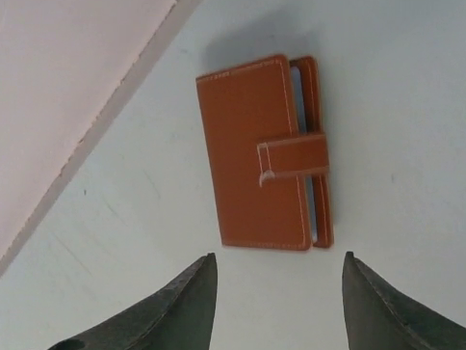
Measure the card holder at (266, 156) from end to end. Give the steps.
Physical size ≈ 10.4 cm
Opposite edges: (254, 61), (279, 249)
Size in pixels = sqrt((279 - 254)^2 + (249 - 61)^2) = 190 px
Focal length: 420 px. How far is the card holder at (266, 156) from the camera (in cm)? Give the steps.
Depth = focal length * physical size / size in pixels = 420 * 10.4 / 190 = 23.0 cm
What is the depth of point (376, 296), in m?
0.10
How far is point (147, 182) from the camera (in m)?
0.31
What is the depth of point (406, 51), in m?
0.20
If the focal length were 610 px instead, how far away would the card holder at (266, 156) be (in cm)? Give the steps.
Depth = focal length * physical size / size in pixels = 610 * 10.4 / 190 = 33.4 cm
